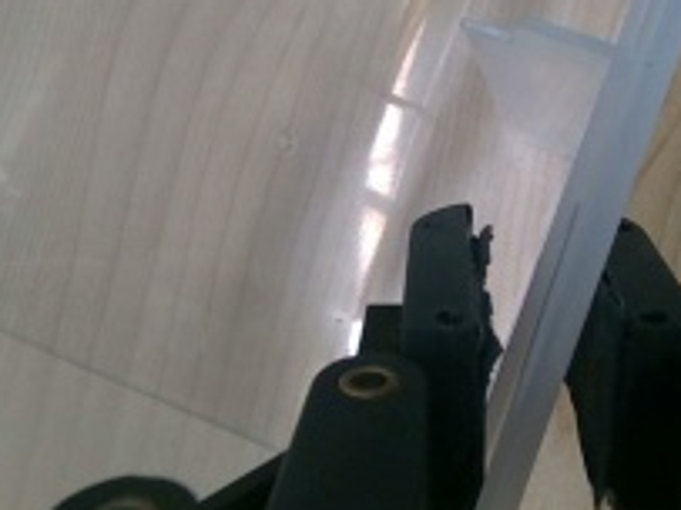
Input: Checking: how far is the spot at (293, 38) from my camera right now?
(A) 18 cm
(B) 10 cm
Output: A
Input: Checking: how far is the spot at (608, 380) from my camera right now?
(A) 20 cm
(B) 32 cm
(C) 8 cm
(D) 12 cm
Output: C
Input: Checking: how far is the spot at (545, 484) from my camera right now?
(A) 17 cm
(B) 8 cm
Output: A
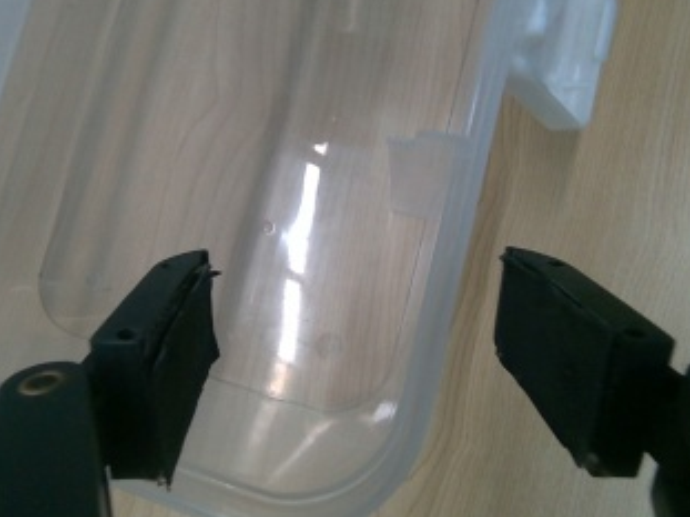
Input: Checking: how far is the spot at (615, 431) from my camera right now?
(A) 2 cm
(B) 4 cm
(C) 8 cm
(D) 1 cm
Output: C
Input: Checking: how far is the spot at (462, 282) from my camera right now?
(A) 35 cm
(B) 60 cm
(C) 12 cm
(D) 21 cm
Output: D
Input: Checking: how far is the spot at (280, 234) from my camera right now?
(A) 22 cm
(B) 14 cm
(C) 55 cm
(D) 34 cm
Output: A
